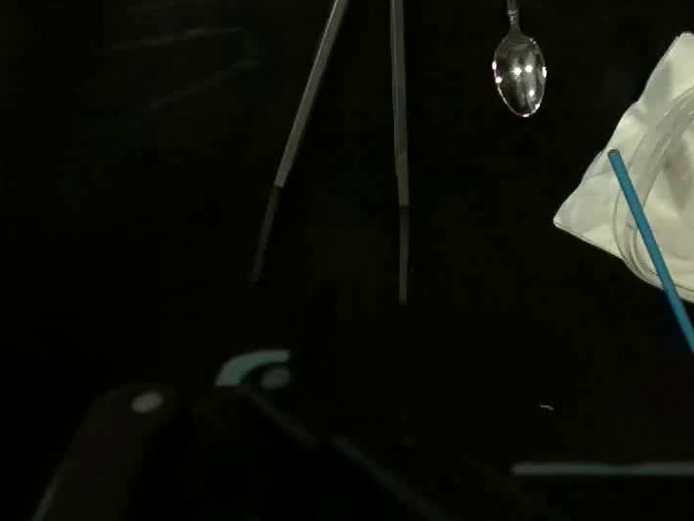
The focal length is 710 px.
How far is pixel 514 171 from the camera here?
53.2 cm

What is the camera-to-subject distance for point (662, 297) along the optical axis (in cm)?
57.1

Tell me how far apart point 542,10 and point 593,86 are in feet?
0.217

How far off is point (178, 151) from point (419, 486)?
495 mm

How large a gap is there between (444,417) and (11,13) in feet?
1.540

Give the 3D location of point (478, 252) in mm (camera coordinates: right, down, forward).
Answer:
(106, -6, 566)

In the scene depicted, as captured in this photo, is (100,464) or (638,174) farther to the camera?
(638,174)

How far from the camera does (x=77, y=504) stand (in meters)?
0.090

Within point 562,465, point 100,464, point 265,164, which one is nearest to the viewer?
point 100,464

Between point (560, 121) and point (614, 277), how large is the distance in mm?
142

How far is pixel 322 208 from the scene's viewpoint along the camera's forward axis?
22.04 inches

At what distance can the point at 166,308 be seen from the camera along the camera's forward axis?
2.015 ft

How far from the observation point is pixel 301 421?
10.5 centimetres

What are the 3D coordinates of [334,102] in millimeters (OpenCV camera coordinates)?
(-9, -115, 519)

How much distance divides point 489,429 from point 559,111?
11.77 inches

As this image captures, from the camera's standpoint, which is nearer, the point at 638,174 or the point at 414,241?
the point at 638,174

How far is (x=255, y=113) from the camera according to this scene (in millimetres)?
528

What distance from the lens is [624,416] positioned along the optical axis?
0.628 meters

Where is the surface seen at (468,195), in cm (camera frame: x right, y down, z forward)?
(9.4, -5.0, 54.4)

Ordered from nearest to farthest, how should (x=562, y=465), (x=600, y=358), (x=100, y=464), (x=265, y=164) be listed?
(x=100, y=464) → (x=265, y=164) → (x=600, y=358) → (x=562, y=465)

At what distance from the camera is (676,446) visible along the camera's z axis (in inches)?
25.18

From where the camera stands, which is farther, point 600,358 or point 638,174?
point 600,358

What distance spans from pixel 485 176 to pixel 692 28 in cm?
17.5
